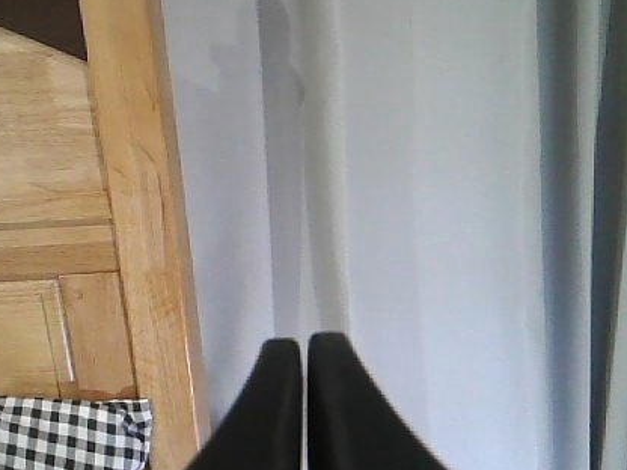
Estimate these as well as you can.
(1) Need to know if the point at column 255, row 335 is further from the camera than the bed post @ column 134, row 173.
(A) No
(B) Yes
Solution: (B)
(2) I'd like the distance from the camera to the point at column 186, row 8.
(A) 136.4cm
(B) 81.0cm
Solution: (B)
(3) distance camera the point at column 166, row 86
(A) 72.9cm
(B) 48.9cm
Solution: (A)
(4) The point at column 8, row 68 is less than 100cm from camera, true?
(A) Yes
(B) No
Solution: (A)
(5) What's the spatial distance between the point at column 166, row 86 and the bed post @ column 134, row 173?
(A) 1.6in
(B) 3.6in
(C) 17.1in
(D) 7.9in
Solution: (B)
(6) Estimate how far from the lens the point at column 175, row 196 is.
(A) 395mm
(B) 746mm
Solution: (B)
